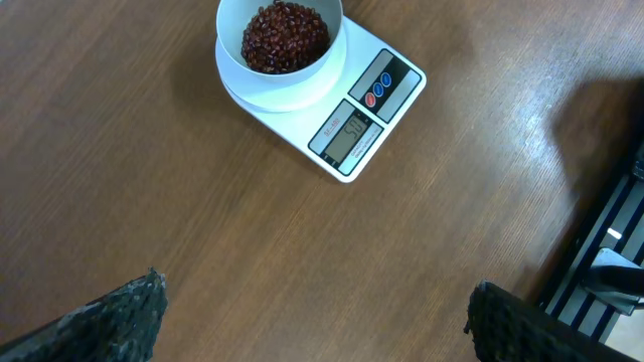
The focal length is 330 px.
**What is the depth value of pixel (581, 47) (cm)? Tell me briefly.**
Maybe 37.3cm.

**what depth is pixel (178, 22) at
Use cm. Tell me briefly.**
Depth: 40.8cm.

**What's the range from the camera to pixel (473, 25) (cm)? Tell me briefly.**
38.5cm.

